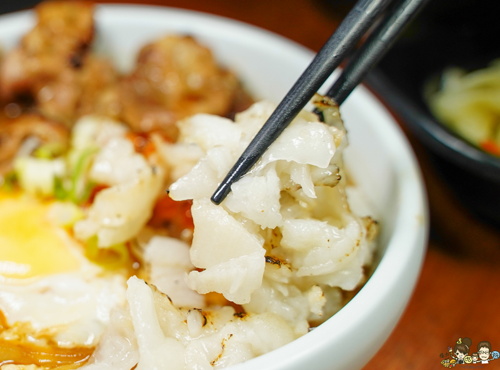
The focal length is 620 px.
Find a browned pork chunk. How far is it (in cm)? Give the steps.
Position in the image: (175, 85)
Edge pixels: (122, 101), (230, 72)
Apparent span = √((230 − 122)² + (101 − 72)²) = 112 px
Physical span ≈ 4.3 cm
Distance = focal length × physical span ÷ apparent span = 620 × 4.3 ÷ 112 = 23.8 cm
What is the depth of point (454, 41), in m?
0.280
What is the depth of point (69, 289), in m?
0.191
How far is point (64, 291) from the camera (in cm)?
19.0
